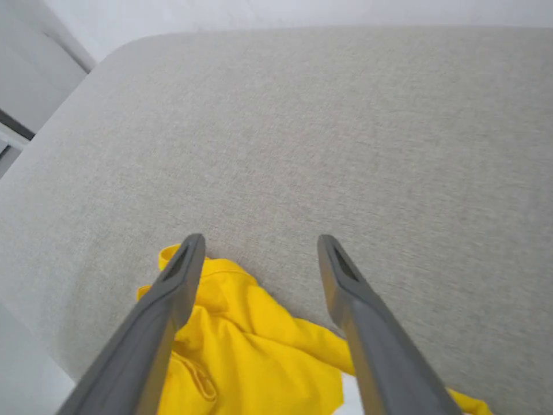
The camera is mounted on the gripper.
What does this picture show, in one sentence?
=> It shows two dark gripper fingers over a rumpled yellow cloth on a plain grey surface.
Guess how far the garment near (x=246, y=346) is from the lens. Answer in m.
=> 0.174 m, roughly.
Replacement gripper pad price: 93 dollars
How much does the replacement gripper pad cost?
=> The replacement gripper pad costs 93 dollars.
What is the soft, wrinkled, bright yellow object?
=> A piece of fabric, perhaps clothing
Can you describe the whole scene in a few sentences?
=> A crumpled piece of bright yellow fabric lies at the bottom of the view on a plain greyish surface. Two dark gripper fingers reach in from the lower edge, one on each side. Pale areas border the grey surface along the top and left.
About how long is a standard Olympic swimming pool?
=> 50 metres
